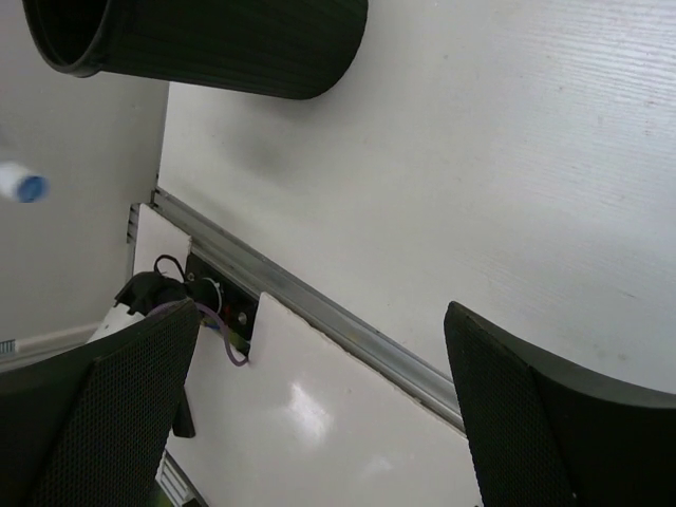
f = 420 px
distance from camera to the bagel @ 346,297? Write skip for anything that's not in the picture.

skip

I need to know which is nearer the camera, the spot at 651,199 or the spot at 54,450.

The spot at 54,450

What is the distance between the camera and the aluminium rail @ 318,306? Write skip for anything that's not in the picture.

0.556 m

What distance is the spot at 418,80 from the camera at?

0.426 m

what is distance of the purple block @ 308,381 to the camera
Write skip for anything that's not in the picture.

skip

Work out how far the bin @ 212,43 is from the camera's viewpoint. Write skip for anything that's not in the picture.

0.346 m

